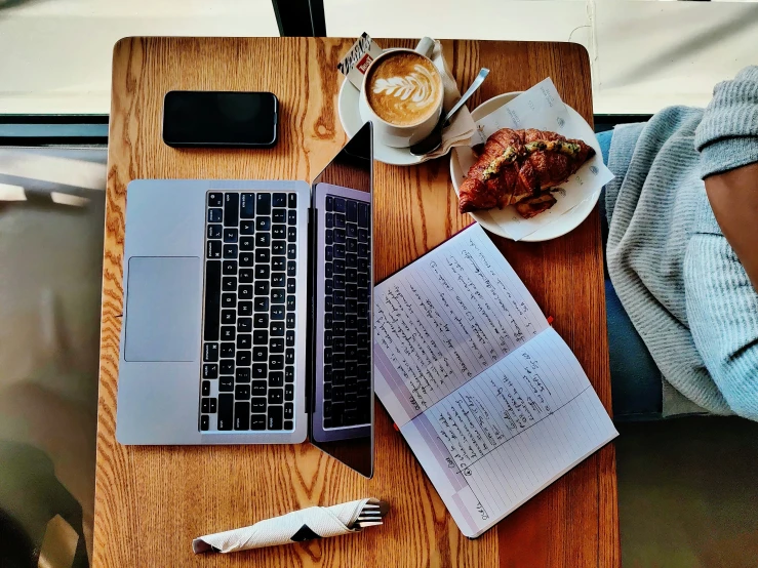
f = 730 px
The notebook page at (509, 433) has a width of six inches.
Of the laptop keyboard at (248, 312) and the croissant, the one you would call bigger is the laptop keyboard.
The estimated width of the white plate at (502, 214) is seven inches.
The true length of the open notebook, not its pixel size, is twelve inches.
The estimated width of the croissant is four inches.
